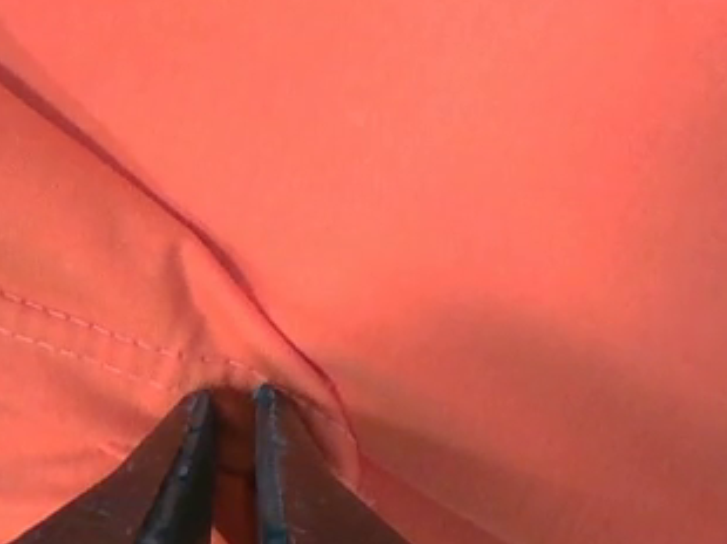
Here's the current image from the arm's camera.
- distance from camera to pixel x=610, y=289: 12.9 cm.
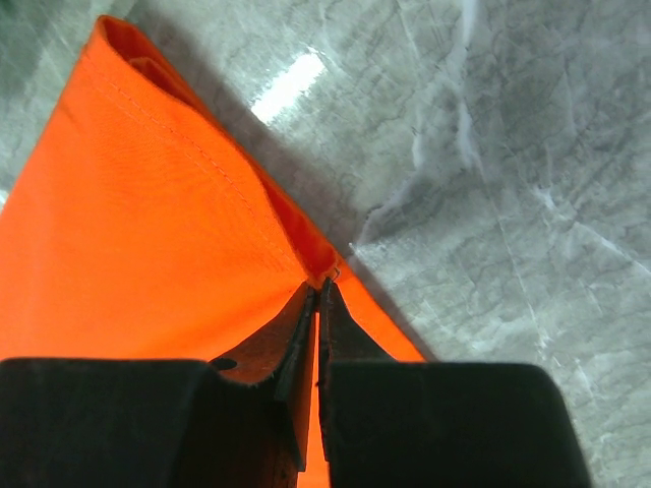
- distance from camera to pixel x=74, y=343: 23.7 cm.
